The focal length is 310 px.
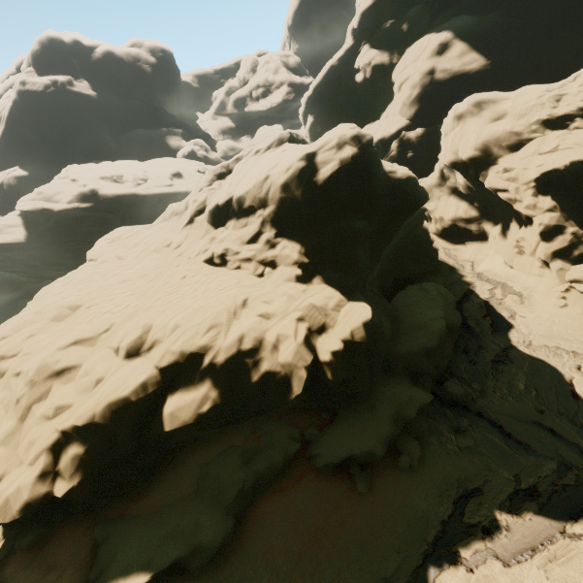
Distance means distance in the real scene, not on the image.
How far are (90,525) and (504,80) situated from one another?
41.1 m

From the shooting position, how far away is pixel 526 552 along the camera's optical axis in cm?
854

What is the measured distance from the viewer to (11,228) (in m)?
39.0

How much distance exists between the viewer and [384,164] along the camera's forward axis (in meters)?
14.0

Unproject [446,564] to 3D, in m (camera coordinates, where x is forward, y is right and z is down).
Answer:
(8.86, 4.46, 7.79)

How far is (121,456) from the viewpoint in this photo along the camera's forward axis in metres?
10.6

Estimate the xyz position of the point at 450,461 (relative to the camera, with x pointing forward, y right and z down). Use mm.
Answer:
(11022, 5696, 6051)

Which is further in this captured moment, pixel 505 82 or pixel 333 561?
pixel 505 82

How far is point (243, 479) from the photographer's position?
10.8 metres

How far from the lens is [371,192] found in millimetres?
12826

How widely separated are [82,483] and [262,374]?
6777 mm

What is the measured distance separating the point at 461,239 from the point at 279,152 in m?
20.9

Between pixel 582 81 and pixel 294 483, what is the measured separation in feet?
94.1

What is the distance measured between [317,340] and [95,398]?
8.01m

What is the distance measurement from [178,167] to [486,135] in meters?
44.9

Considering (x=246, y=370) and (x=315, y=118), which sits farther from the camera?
(x=315, y=118)

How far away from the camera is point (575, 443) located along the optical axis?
34.5 ft

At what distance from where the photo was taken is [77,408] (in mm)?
10922

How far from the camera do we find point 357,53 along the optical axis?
1524 inches

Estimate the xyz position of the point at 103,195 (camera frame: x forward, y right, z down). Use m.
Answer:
(42.24, -25.33, -12.99)

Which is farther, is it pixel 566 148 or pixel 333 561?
pixel 566 148

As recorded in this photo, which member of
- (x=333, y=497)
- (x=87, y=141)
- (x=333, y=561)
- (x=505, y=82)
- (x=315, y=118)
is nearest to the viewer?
(x=333, y=561)

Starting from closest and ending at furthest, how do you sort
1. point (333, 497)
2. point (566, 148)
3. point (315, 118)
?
point (333, 497) → point (566, 148) → point (315, 118)
